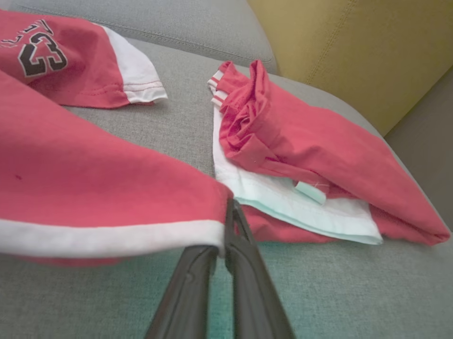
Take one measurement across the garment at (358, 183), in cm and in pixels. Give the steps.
Real size ~ 23.9 cm
Edges: (215, 93), (446, 239)
Apparent size = sqrt((446 - 215)**2 + (239 - 93)**2) = 273 px
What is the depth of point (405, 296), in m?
0.161
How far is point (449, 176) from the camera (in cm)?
46.8
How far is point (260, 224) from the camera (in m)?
0.134
